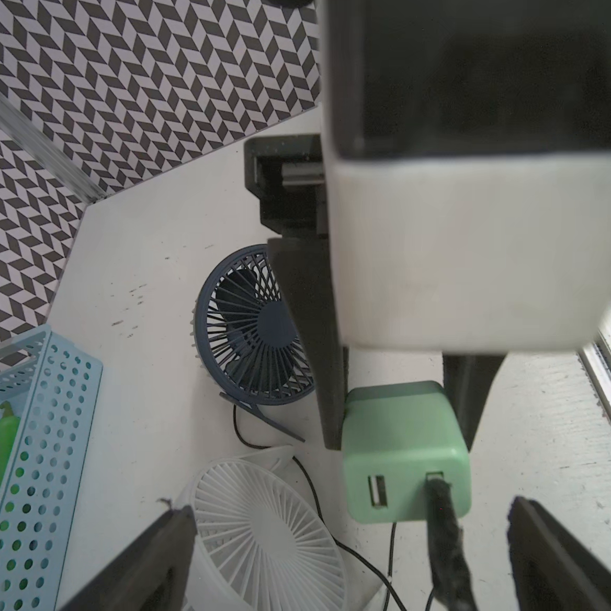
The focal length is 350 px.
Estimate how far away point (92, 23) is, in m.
0.53
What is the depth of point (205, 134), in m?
0.66
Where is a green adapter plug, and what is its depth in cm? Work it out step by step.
Pixel: (415, 448)
Edges: (342, 457), (466, 447)
Apparent size = √((466 - 342)² + (457 - 447)²) = 124 px
Real size ≈ 3.7 cm
Distance = focal length × real size / apparent size = 350 × 3.7 / 124 = 10.4 cm
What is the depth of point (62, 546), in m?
0.36
